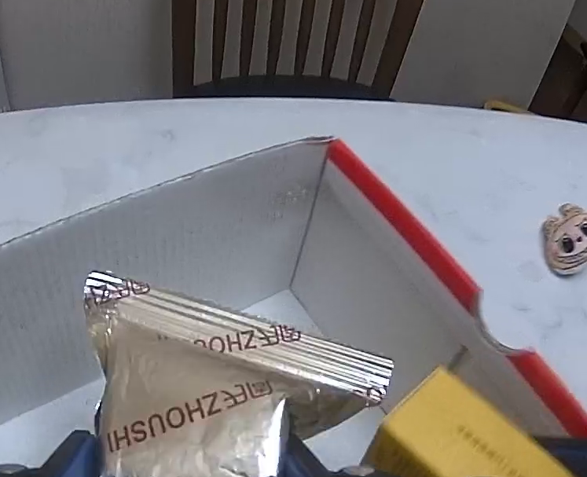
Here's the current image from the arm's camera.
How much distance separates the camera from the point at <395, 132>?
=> about 46 centimeters
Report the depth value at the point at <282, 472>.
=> about 13 centimeters
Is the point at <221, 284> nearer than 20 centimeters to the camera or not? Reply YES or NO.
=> NO
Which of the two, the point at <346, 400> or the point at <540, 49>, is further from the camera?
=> the point at <540, 49>
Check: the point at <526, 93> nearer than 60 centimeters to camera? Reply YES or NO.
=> NO
